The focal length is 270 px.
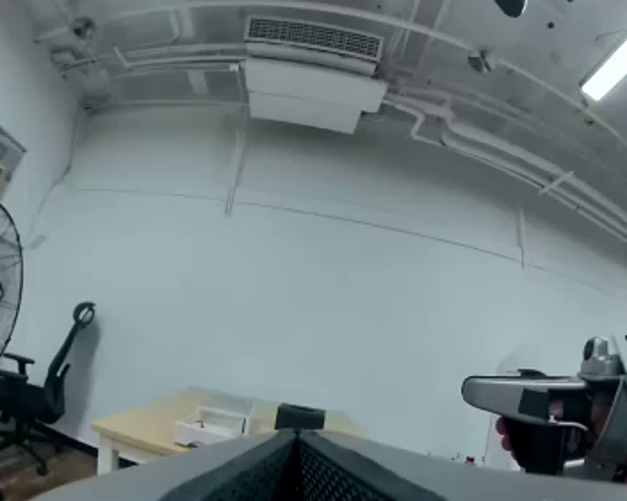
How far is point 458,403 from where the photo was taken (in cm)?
166.6

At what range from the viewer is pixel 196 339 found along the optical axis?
1.624 meters

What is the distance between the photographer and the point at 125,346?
1537 mm

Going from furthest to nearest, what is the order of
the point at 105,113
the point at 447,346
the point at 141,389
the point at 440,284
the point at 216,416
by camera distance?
the point at 105,113 → the point at 440,284 → the point at 447,346 → the point at 141,389 → the point at 216,416

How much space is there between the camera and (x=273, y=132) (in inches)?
91.05

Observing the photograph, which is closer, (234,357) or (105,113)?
(234,357)

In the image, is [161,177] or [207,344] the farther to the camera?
[161,177]

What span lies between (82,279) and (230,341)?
4.265 ft

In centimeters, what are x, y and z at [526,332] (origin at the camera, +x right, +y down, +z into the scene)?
(185.8, 63.5, 193.8)

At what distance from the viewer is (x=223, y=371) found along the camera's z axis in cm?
157.1

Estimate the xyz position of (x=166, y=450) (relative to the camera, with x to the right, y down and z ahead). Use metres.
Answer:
(-0.403, 0.536, 0.545)

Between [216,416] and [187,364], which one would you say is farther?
[187,364]

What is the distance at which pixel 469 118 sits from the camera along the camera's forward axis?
237.6cm

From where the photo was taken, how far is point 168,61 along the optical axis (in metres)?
1.818

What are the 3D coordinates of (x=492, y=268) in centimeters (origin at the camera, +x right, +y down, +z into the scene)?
(153.6, 10.8, 210.3)

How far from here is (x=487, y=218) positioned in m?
2.283

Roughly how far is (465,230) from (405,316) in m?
0.979

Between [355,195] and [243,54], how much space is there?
55.53 inches

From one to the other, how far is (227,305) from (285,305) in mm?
403

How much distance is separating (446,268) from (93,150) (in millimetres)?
3314

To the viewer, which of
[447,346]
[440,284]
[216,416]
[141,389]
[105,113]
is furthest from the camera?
[105,113]

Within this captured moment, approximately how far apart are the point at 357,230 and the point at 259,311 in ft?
3.089

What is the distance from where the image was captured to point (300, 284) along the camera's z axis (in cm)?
184.9
